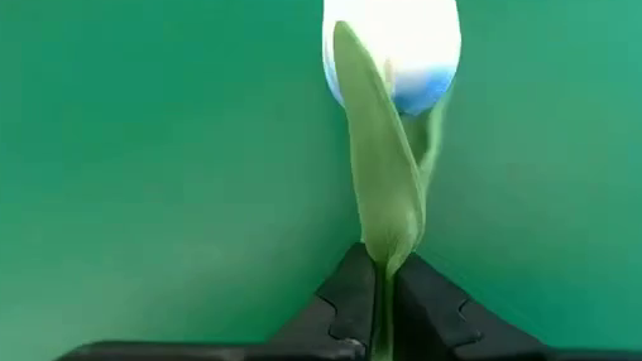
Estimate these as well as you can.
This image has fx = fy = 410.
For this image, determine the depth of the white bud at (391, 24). 0.101 m
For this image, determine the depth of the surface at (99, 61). 0.120 m
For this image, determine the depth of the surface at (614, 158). 0.117 m
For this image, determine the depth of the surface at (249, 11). 0.121 m
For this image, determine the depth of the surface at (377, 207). 0.104 m
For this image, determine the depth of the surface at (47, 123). 0.118 m
